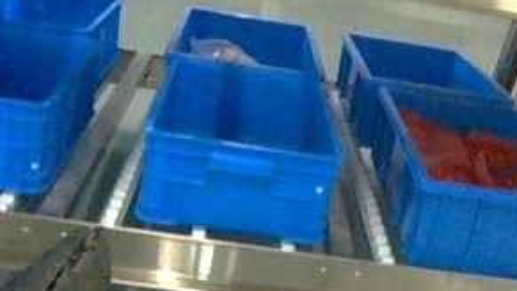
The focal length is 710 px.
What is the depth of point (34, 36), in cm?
150.6
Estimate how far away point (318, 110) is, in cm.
143.3
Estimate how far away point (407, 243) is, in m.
1.205
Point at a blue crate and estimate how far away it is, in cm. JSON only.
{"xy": [246, 151], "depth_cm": 115.0}
